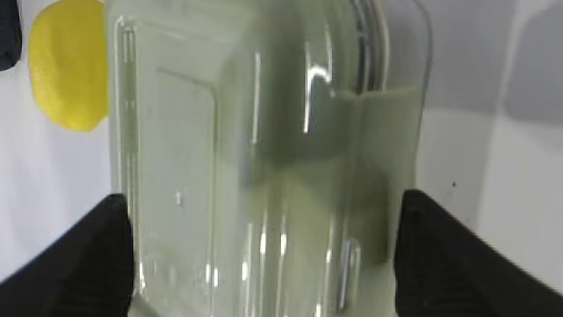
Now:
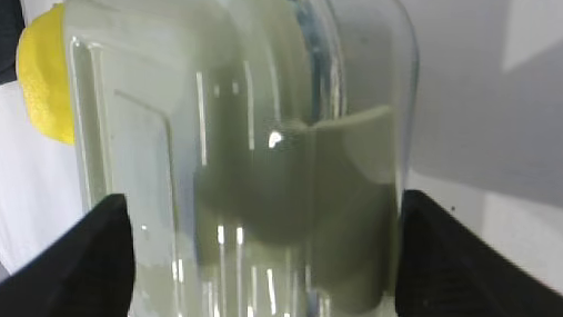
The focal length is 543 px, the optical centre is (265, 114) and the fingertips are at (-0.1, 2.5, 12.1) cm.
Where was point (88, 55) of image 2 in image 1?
[131, 35]
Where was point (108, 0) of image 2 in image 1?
out of view
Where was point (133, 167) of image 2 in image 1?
[173, 137]
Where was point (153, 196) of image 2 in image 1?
[193, 162]
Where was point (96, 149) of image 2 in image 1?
[133, 123]
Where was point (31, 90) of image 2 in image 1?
[42, 73]
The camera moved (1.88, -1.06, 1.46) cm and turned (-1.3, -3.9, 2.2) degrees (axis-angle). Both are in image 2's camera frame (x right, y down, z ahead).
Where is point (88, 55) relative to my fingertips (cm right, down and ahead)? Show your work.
In image 1: (131, 35)
Lens distortion: small
With the camera's turn undone = (131, 35) rotated by (1.3, 3.9, -2.2) degrees = (166, 28)
Parallax in x = 166 - 88 = 78 px
Pixels from centre = 166 - 265 = -99 px
Depth = (focal length · move right - pixels from centre · move ahead) / parallax = (543 · 1.88 - (-99) · 1.46) / 78 = (1020.84 - (-144.54)) / 78 = 1165.38 / 78 = 14.9 cm
Right of the camera = (x - centre x) · depth / focal length = (88 - 265) · 14.9 / 543 = -4.9 cm
Down from the camera = (y - centre y) · depth / focal length = (55 - 114) · 14.9 / 543 = -1.6 cm
From the fingertips = (right, down, depth) - fingertips = (-4.9, -1.6, 14.9) - (-0.1, 2.5, 12.1) = (-4.8, -4.1, 2.8) cm
If I closed now, would that point be between the fingertips? no
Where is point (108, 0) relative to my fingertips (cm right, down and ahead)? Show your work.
In image 1: out of view, so can't triangulate
Depth by eye ≈ 13.1 cm
Right of the camera = (x - centre x) · depth / focal length = (108 - 265) · 13.1 / 543 = -3.8 cm
Down from the camera = (y - centre y) · depth / focal length = (0 - 114) · 13.1 / 543 = -2.8 cm
From the fingertips = (right, down, depth) - fingertips = (-3.8, -2.8, 13.1) - (-0.1, 2.5, 12.1) = (-3.7, -5.3, 1.0) cm
If I closed now, would that point be between the fingertips? no
